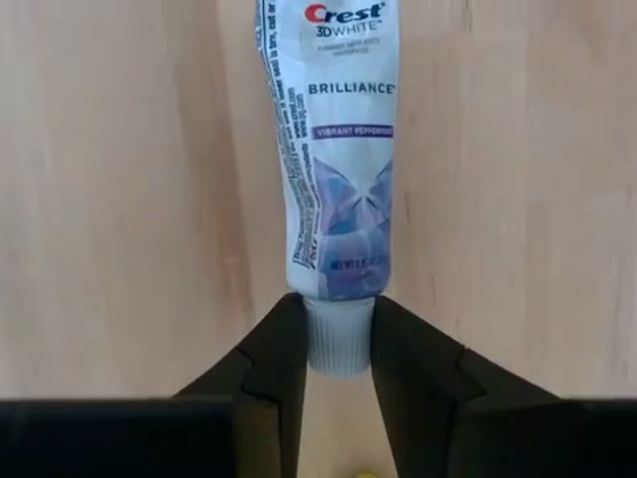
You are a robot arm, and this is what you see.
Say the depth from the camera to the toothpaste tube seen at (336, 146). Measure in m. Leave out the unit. 0.086
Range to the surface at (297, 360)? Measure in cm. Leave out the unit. 7.9
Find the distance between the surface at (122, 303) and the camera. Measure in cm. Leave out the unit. 12.4
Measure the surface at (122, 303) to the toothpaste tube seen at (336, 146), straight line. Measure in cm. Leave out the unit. 8.1
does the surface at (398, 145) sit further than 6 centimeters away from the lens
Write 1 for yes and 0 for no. 1
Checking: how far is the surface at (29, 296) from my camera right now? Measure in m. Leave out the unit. 0.119
